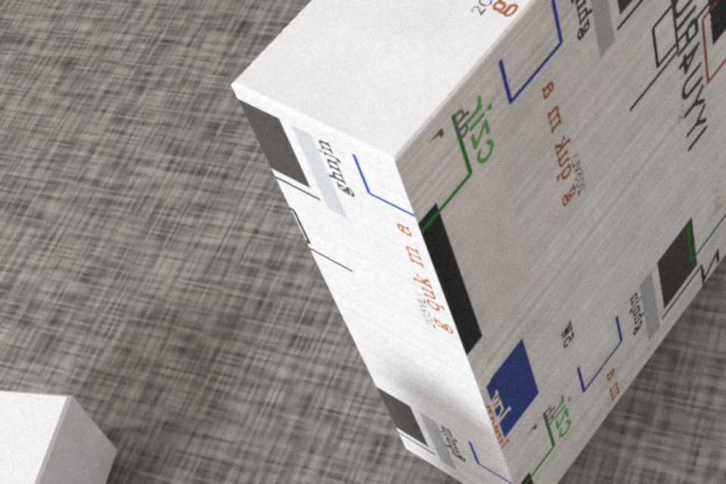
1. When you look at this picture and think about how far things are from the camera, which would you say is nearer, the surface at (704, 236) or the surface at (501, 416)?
The nearer one is the surface at (501, 416).
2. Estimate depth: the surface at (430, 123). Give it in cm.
Somewhere near 35.7 centimeters.
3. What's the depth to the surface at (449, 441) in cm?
About 50.2 centimeters.
